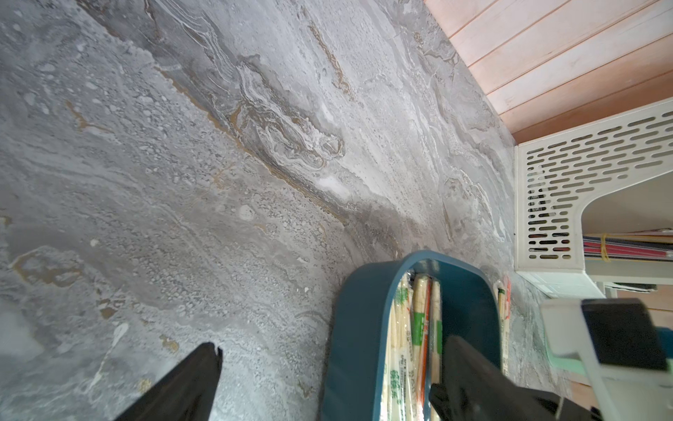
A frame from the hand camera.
Is the chopsticks at 419,320 more than 200 mm distant from the gripper fingertips along a straight line?
=> nope
Is the box at 357,328 farther from the gripper's fingertips than 30 mm, taking the shortest straight path?
=> yep
